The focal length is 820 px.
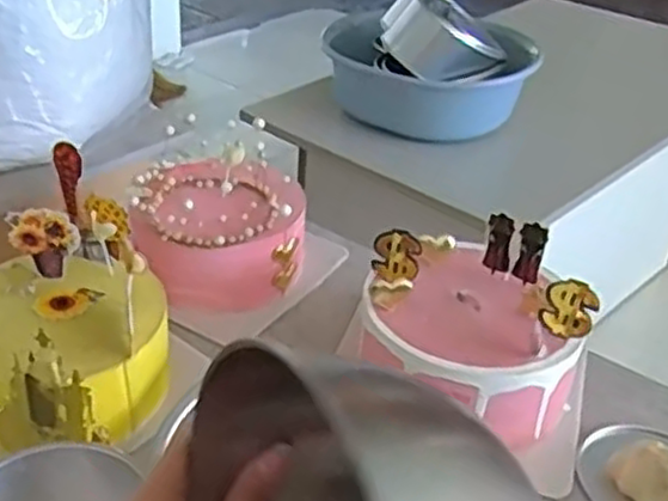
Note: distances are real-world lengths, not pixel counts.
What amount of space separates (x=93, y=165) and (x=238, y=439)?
785 mm

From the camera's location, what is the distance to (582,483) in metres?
0.66

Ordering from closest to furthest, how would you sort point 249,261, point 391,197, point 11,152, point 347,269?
1. point 249,261
2. point 347,269
3. point 11,152
4. point 391,197

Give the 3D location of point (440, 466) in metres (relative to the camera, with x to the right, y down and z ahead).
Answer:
(0.033, 0.068, 0.263)

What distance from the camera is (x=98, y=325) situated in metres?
0.65

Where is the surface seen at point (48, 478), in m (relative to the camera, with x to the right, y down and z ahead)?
(-0.201, 0.161, 0.556)

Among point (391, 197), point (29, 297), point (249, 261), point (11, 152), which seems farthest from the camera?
point (391, 197)

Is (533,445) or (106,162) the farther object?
(106,162)

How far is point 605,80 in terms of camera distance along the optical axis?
5.590 feet

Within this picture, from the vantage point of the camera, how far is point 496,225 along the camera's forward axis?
718 millimetres

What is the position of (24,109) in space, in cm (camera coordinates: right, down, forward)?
(-38.3, -17.5, 97.2)

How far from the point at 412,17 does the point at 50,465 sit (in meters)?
0.83

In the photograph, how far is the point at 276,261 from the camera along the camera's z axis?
31.15 inches

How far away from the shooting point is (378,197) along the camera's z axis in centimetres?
138.8

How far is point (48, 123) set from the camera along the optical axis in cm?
100.4

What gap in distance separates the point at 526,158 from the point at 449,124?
0.59m

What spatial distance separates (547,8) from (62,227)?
1.34 metres

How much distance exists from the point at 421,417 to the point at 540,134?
1585 millimetres

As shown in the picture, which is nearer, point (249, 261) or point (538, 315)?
point (538, 315)

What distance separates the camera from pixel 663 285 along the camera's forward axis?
1.75m

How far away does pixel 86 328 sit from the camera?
2.124 feet

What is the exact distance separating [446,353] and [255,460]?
357 mm
